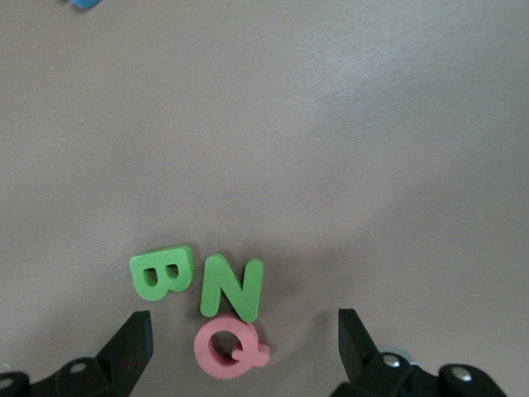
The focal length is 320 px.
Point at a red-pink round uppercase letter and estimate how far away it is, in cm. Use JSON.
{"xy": [250, 353], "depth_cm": 16.4}
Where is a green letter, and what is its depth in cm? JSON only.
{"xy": [221, 280], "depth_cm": 16.3}
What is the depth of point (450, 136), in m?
0.160
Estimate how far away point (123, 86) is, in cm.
16.9
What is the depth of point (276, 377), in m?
0.172
